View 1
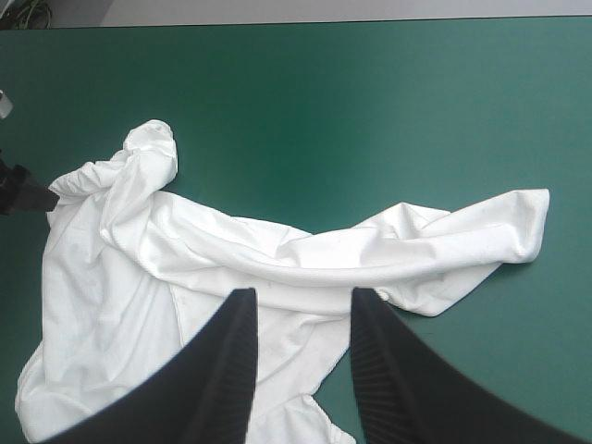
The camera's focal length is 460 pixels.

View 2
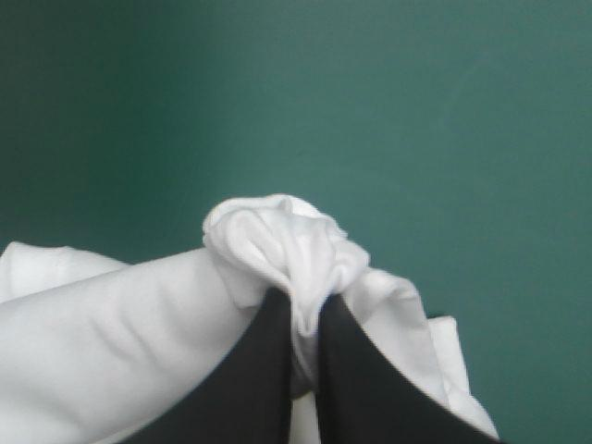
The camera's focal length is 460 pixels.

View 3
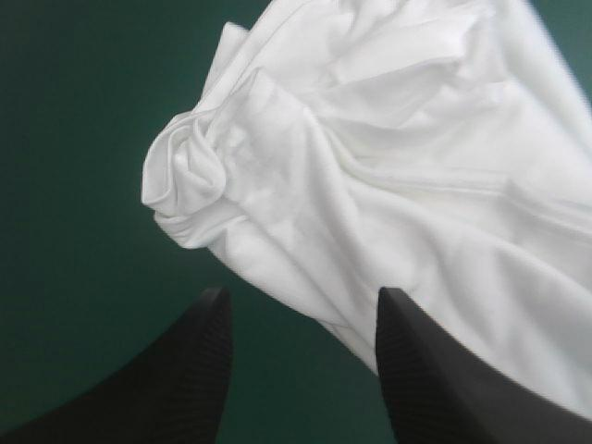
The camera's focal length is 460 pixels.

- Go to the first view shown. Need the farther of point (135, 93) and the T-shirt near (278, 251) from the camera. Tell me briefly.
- Point (135, 93) is the farther one.
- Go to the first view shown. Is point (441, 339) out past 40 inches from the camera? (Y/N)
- N.
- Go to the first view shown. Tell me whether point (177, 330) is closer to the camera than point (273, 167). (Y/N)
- Y.
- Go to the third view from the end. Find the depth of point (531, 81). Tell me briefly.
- Depth: 22 inches.
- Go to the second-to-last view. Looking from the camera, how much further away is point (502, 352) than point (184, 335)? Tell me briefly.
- Approximately 3 inches.
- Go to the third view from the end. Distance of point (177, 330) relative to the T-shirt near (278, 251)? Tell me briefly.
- It's about 5 inches.
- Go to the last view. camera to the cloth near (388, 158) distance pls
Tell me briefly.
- Roughly 8 inches from the viewpoint.
